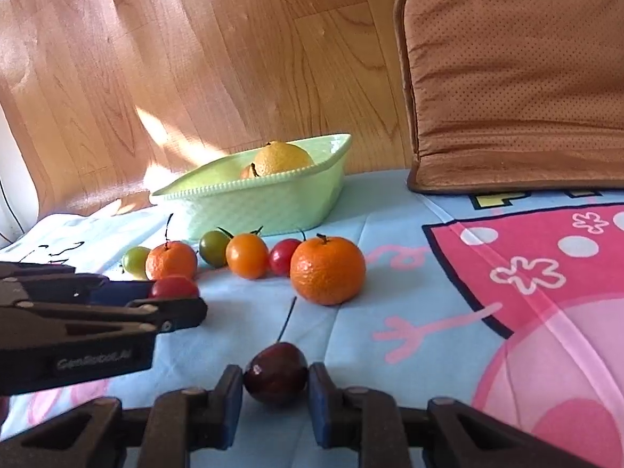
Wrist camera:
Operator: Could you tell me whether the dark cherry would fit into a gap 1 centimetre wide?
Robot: no
